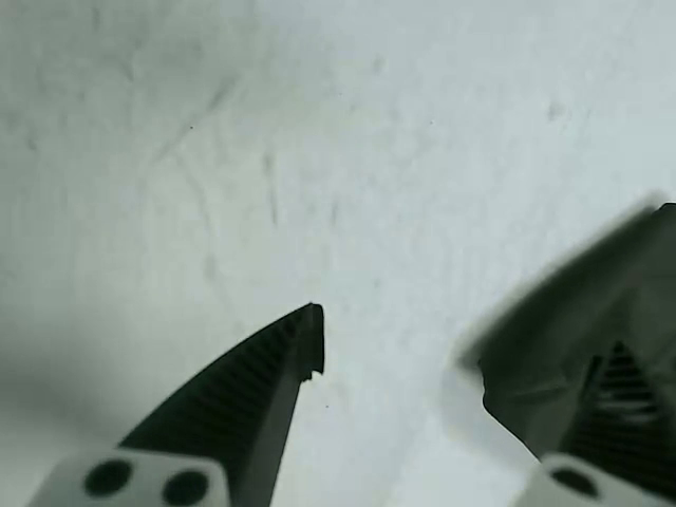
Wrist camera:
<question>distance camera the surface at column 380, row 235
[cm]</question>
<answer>25.2 cm</answer>
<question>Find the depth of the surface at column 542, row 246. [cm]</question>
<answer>26.0 cm</answer>
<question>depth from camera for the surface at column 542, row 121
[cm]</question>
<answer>25.0 cm</answer>
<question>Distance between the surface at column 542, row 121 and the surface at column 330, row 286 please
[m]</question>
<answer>0.141 m</answer>
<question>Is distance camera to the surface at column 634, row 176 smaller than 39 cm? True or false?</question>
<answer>true</answer>
